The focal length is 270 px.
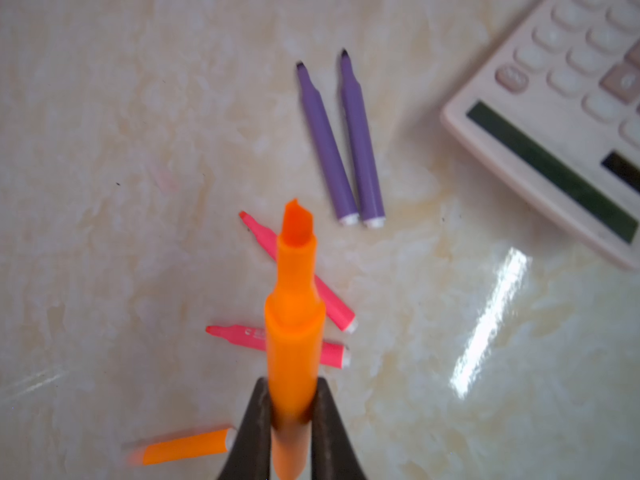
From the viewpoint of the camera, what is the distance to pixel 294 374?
0.07m

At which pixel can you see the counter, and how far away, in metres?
(83,207), 0.256 metres

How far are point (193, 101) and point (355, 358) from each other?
24.7 centimetres

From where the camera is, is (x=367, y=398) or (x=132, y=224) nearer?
(x=367, y=398)

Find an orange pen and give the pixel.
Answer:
(293,290)

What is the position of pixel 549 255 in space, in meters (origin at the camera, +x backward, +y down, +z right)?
(-0.187, 0.009, 0.142)

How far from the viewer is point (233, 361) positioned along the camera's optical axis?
0.744 ft

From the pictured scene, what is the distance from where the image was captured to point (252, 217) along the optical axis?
0.22m

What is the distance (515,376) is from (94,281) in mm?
369

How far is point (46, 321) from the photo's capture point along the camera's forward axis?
268 mm

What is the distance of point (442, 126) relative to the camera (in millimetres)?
196

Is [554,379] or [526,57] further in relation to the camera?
[554,379]

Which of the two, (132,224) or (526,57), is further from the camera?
(132,224)

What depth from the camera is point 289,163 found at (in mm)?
216

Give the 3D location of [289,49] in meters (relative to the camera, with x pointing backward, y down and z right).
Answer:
(-0.215, -0.144, -0.026)

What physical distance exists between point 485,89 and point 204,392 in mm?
297

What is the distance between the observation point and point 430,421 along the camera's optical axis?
20.0 cm

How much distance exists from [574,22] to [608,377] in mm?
193

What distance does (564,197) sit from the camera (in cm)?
14.9
